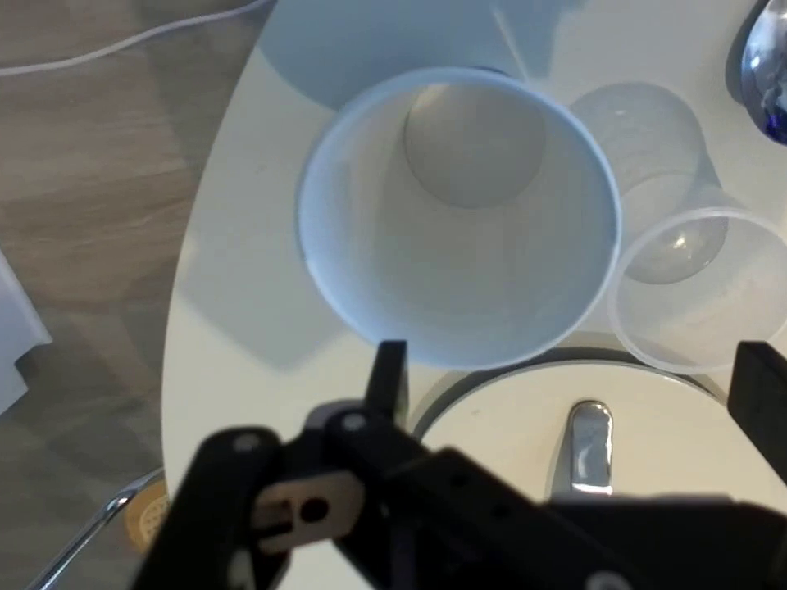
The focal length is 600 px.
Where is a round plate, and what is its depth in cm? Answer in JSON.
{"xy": [684, 453], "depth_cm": 33.3}
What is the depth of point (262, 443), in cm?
10.7
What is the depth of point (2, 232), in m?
1.263
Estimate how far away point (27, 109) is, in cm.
112.2
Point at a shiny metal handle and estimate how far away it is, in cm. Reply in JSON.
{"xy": [590, 428], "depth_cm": 31.7}
